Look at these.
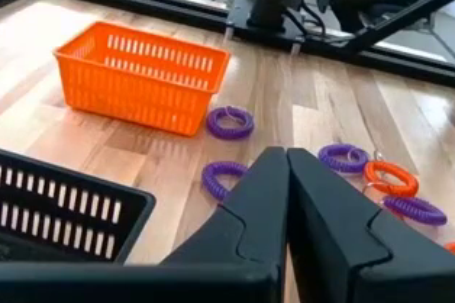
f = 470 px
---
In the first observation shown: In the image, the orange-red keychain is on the right.
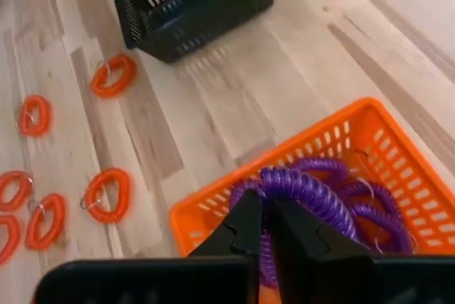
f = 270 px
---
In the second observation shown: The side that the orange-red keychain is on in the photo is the left.
